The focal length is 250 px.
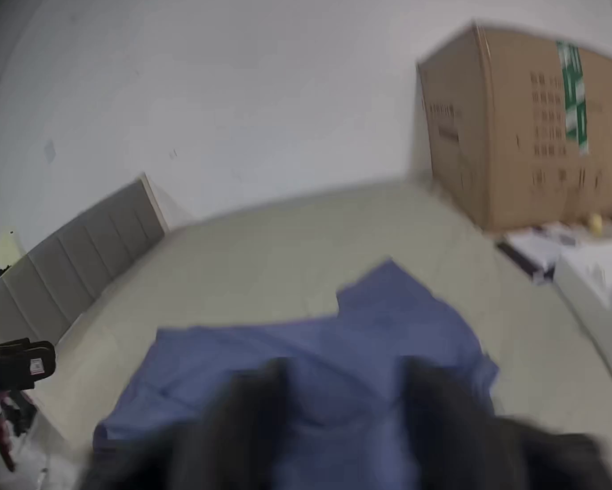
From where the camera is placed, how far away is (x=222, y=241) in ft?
3.303

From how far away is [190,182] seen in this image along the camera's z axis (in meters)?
1.296

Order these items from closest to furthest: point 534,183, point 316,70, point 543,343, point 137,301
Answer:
point 543,343, point 534,183, point 137,301, point 316,70

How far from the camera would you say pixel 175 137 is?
1182 mm

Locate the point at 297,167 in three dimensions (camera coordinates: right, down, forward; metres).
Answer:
(-0.045, -0.362, 1.150)

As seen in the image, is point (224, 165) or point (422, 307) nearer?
point (422, 307)

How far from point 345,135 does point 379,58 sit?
375 millimetres

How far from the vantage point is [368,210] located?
0.845 m

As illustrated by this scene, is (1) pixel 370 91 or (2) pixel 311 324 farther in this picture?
(1) pixel 370 91

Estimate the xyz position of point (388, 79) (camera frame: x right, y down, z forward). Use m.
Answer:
(0.320, -0.697, 0.877)

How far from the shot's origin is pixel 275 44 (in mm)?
883

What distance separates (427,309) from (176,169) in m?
1.392

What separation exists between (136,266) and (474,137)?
149.0 cm

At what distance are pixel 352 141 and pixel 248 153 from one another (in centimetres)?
49.2

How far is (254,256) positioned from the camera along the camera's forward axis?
0.787m

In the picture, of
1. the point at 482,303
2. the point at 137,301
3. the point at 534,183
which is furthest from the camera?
the point at 137,301

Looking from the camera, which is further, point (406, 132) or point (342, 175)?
point (342, 175)

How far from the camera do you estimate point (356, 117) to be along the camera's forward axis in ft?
3.238

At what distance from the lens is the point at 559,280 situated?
1.003 feet

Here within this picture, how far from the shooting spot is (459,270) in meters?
0.453

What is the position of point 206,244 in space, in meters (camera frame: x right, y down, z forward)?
(-0.426, -0.004, 1.035)

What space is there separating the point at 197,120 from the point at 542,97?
1358 millimetres

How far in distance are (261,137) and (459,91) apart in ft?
2.832
